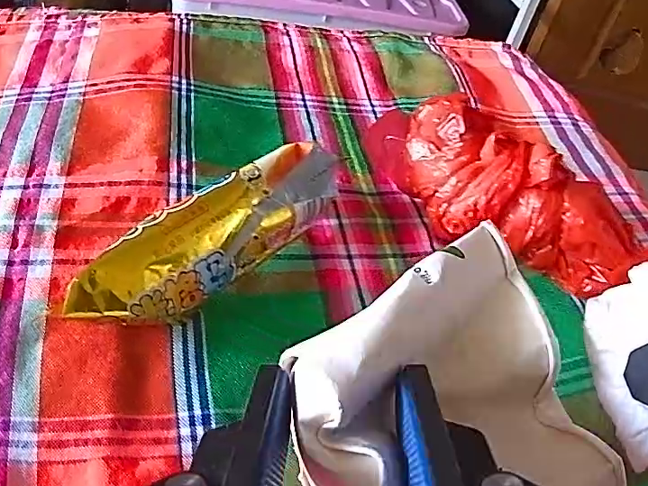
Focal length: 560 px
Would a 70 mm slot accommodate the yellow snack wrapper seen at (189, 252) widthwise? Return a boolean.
True
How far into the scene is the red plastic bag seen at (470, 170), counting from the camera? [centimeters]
20.7 cm.
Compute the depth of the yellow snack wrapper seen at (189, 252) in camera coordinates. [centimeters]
16.5 cm.
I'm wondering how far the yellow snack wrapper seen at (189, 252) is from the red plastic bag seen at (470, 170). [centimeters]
10.8 cm.
